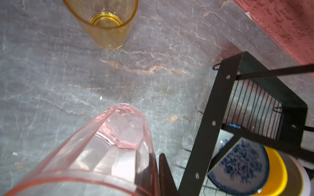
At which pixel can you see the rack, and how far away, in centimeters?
(212,119), 22.1 centimeters

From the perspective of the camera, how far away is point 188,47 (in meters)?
0.266

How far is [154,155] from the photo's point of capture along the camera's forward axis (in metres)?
0.222

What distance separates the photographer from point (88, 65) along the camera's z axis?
20.1cm

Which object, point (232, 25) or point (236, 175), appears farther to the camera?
point (232, 25)

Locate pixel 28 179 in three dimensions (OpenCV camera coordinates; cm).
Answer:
(-19.0, 11.5, 16.4)

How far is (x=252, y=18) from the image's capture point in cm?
34.0

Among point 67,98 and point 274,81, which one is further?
point 274,81

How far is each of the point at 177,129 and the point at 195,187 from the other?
0.335 feet

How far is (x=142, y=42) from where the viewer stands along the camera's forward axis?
0.231m

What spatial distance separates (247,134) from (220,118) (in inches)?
1.87

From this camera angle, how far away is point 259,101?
0.342m

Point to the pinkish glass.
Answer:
[119,135]

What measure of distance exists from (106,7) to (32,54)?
0.479ft

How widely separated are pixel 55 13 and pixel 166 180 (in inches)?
10.93

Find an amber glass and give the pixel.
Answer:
(105, 25)

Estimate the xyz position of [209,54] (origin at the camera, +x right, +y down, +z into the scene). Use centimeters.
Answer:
(13.9, -10.5, 28.5)

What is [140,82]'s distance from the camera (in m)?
0.229

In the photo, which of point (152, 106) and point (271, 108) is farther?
point (271, 108)

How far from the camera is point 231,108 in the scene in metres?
0.304
